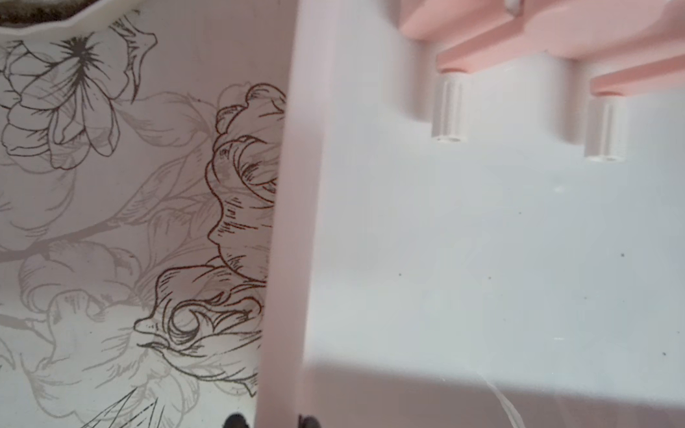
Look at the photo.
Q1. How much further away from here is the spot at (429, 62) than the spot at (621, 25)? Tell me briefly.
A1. Approximately 0.046 meters.

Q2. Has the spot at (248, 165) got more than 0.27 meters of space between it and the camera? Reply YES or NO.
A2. NO

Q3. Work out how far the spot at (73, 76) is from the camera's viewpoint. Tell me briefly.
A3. Looks like 0.131 meters.

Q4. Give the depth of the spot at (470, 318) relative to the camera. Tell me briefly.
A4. Estimated at 0.157 meters.

